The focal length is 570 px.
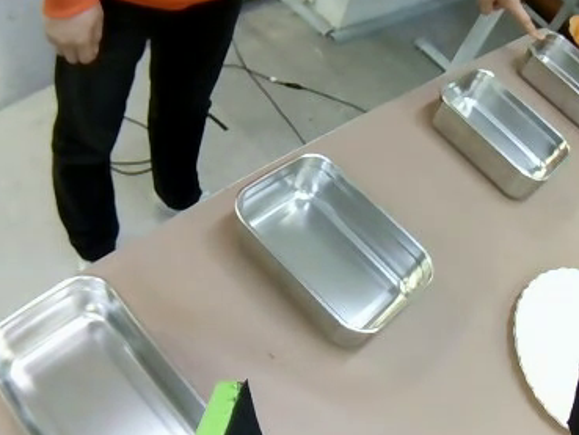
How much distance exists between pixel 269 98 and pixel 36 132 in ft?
2.613

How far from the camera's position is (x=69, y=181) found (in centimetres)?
120.8

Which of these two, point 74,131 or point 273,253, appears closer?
point 273,253

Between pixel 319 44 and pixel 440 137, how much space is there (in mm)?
1587

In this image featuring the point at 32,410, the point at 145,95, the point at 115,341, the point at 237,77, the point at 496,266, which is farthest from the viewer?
the point at 237,77

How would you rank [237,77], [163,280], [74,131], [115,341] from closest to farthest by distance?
[115,341]
[163,280]
[74,131]
[237,77]

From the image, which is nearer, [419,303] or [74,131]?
[419,303]

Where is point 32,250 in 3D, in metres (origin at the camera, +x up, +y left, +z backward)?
(-0.085, 0.714, -1.465)

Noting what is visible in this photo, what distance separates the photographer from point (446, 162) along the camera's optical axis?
718 mm

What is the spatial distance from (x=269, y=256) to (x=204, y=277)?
69 millimetres

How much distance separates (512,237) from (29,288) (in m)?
1.226

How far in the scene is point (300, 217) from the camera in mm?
607

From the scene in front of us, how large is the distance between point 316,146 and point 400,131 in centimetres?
12.9

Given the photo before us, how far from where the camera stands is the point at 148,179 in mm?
1640

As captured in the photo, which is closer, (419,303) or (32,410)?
(32,410)

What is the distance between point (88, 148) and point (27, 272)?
0.502 meters

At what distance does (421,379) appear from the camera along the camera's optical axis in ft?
1.743

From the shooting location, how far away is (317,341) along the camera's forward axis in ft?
1.742

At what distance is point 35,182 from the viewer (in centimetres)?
158.6

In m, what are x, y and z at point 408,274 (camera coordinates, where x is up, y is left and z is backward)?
(-0.058, -0.121, -0.570)

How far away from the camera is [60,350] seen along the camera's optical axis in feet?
1.530

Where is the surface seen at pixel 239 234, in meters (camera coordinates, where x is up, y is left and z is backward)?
(-0.017, 0.051, -0.577)

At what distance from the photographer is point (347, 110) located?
201.8cm
